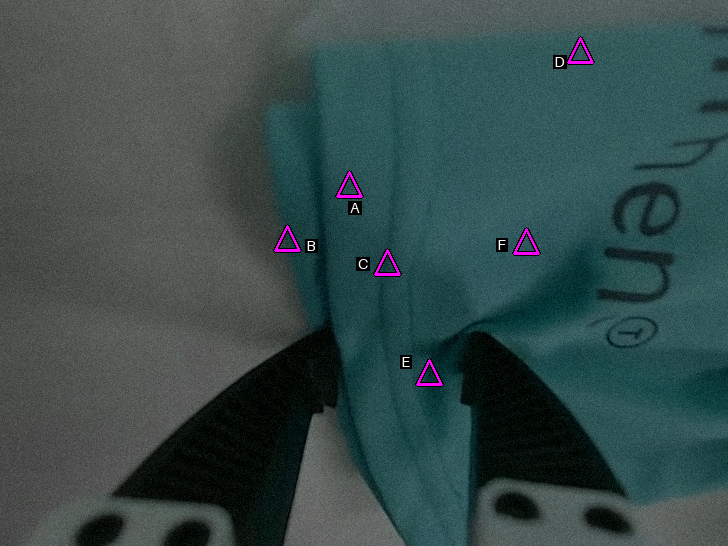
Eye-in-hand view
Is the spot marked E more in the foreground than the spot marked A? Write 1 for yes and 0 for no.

0

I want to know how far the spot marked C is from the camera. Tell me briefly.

The spot marked C sits 11.1cm from the camera.

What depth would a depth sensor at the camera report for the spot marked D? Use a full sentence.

The camera sees the spot marked D at a depth of 9.1cm.

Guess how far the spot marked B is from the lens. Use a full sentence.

The distance from the camera to the spot marked B comes out to 10.8cm.

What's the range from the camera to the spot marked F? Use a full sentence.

Relative to the camera, the spot marked F sits at a depth of 11.3cm.

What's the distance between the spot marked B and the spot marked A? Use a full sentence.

The spot marked B and the spot marked A sit about 1.9cm from each other.

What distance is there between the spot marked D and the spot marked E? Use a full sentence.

The distance separating the spot marked D and the spot marked E is roughly 8.0cm.

